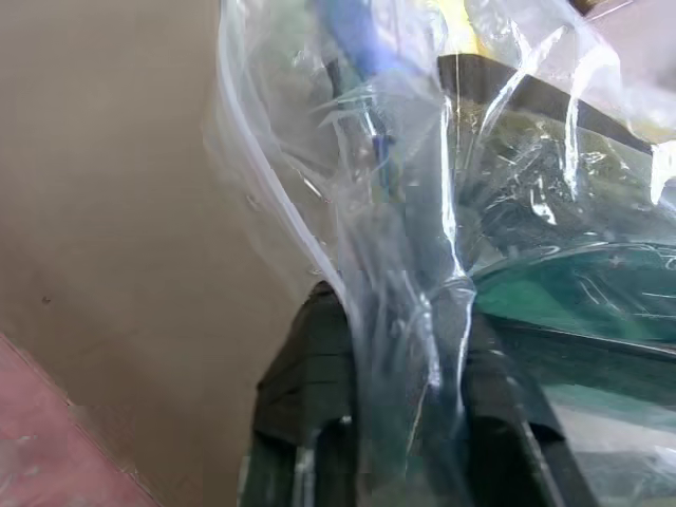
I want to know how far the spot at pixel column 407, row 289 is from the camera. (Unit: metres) 0.069
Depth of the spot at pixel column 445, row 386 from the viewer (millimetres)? 62
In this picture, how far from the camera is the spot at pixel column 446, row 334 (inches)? 2.6
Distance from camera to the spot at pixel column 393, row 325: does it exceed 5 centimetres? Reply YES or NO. YES
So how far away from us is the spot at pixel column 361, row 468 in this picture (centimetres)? 6.5
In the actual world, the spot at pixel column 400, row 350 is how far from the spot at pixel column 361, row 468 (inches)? 0.8
